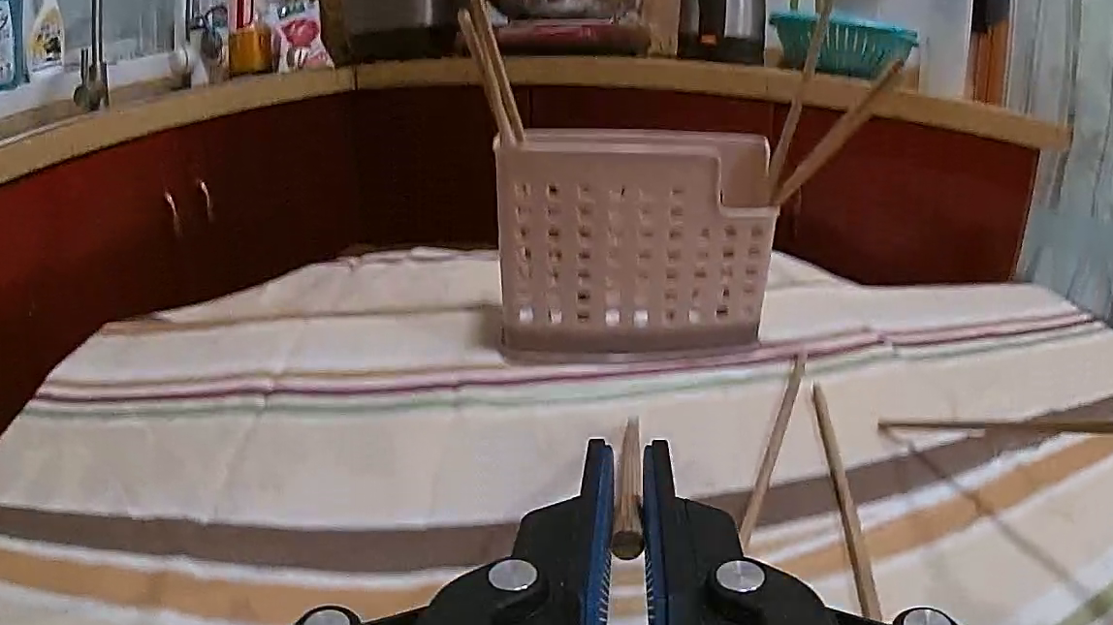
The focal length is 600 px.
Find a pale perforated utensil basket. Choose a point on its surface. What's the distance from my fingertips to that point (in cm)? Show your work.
Where the fingertips would meet: at (627, 469), depth: about 13.1 cm
Pale perforated utensil basket: at (636, 240), depth: about 37.7 cm
Ahead = object depth - fingertip depth = 37.7 - 13.1 = 24.6 cm
Right of the fingertips: about 0.5 cm
Down from the fingertips: about -8.1 cm
Total distance = sqrt(ahead^2 + right^2 + down^2) = sqrt(24.6^2 + 0.5^2 + (-8.1)^2) = 25.9 cm
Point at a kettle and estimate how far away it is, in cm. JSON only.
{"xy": [722, 25], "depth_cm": 86.5}
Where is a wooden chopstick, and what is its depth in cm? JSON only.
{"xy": [798, 371], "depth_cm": 40.2}
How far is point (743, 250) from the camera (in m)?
0.393
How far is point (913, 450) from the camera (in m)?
0.325
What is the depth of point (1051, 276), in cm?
136.9
